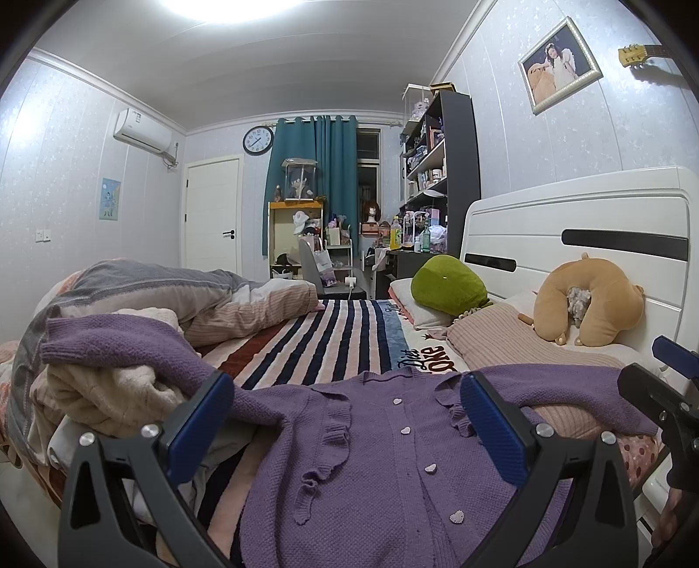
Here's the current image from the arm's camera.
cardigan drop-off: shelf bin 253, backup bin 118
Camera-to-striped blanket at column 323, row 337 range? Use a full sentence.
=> The z-distance from the camera to the striped blanket at column 323, row 337 is 97.9 centimeters.
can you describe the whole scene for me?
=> it's a bedroom with a purple button-up cardigan spread out on a bed, and dark gripper arms with blue pads reaching in from the bottom. the bed has striped bedding, a bunched-up quilt, pillows and a couple of plush cushions against a white headboard. further back there's a white door, a wall clock, teal curtains and a tall dark shelf full of stuff.
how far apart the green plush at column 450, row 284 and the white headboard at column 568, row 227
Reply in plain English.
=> Straight-line distance, the green plush at column 450, row 284 to the white headboard at column 568, row 227: 53.0 centimeters.
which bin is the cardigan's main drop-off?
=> it's shelf bin 253.
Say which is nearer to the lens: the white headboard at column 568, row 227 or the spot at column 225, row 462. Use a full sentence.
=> Comparing the white headboard at column 568, row 227 and the spot at column 225, row 462, the smaller distance from the camera belongs to the spot at column 225, row 462.
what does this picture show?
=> a purple knit cardigan laid out on a messy bed in a bedroom, with robot gripper arms in front of it.
